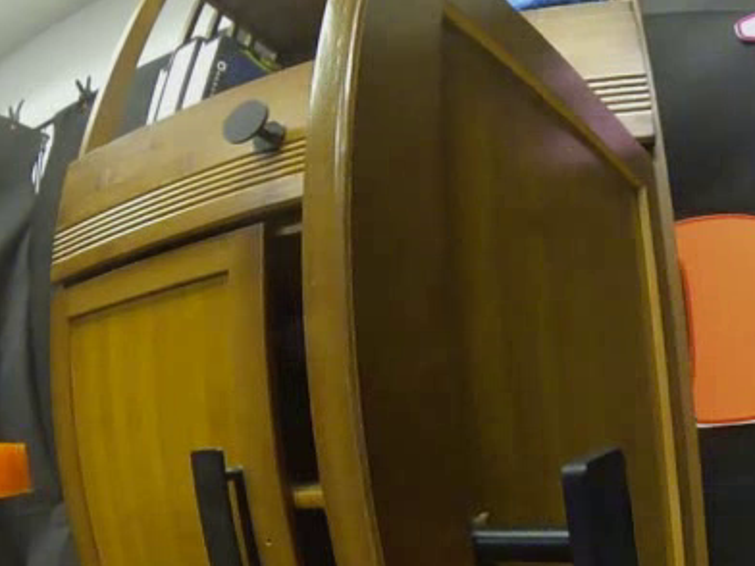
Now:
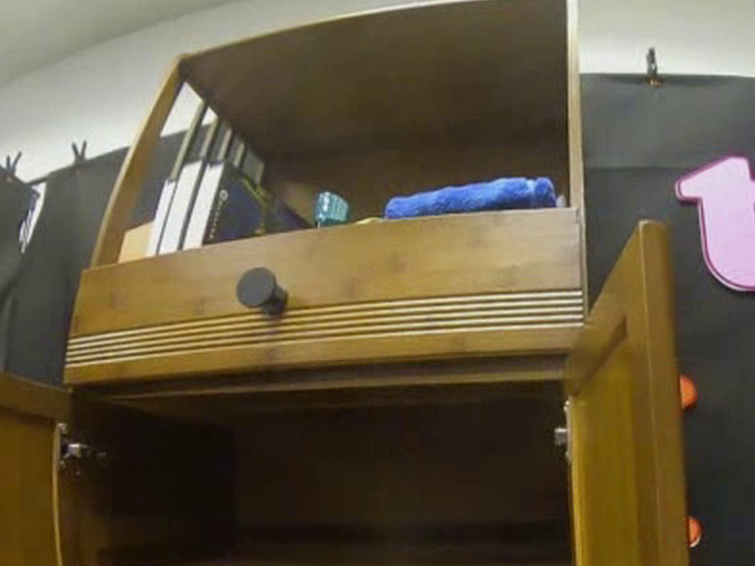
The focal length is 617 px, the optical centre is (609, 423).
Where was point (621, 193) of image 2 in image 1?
[680, 33]
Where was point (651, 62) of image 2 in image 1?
out of view
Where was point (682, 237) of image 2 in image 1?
[749, 79]
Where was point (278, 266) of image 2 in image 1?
[272, 100]
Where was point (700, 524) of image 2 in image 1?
out of view
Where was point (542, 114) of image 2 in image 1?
out of view
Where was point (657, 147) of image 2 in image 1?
out of view
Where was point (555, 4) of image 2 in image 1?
out of view
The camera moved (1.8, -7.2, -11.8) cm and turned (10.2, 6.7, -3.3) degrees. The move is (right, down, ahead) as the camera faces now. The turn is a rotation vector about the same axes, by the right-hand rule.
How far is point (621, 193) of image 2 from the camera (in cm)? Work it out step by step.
Match in image 1: (680, 33)
Lens distortion: too large to triangulate
Estimated depth ≈ 105.5 cm
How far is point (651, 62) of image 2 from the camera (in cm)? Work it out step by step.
Match in image 1: out of view, so can't triangulate
Estimated depth ≈ 114.6 cm
